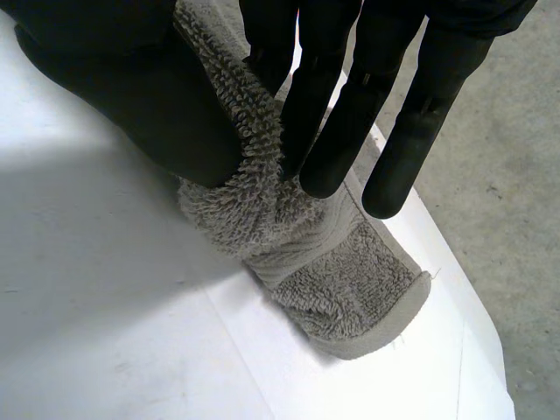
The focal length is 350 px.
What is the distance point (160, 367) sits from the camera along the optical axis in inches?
5.24

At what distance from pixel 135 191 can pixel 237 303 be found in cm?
7.5

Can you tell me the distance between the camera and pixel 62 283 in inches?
4.80

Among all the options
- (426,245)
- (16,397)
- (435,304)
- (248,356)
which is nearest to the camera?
(16,397)

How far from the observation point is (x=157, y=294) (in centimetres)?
14.7

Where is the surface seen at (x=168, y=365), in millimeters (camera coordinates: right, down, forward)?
(-43, 63, 135)

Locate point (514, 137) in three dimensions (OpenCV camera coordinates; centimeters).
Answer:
(37.3, -10.9, 53.7)

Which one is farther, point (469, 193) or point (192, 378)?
point (469, 193)

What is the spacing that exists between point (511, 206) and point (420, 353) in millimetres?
383

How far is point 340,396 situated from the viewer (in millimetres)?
201

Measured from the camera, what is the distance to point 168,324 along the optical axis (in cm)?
14.4

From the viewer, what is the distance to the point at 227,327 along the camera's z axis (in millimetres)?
165

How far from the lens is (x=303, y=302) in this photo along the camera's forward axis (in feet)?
0.620

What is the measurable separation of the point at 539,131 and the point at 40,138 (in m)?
0.631

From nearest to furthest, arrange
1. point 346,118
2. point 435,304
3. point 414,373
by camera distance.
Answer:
1. point 346,118
2. point 414,373
3. point 435,304

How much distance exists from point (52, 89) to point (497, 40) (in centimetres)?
60.5

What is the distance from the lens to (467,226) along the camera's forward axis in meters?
0.597

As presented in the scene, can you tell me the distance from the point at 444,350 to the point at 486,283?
0.317 metres

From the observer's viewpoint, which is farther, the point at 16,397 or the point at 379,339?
the point at 379,339

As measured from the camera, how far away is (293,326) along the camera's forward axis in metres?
0.199

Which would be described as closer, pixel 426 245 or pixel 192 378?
pixel 192 378

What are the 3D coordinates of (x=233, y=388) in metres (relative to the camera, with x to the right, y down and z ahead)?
(-0.019, 0.080, 0.152)
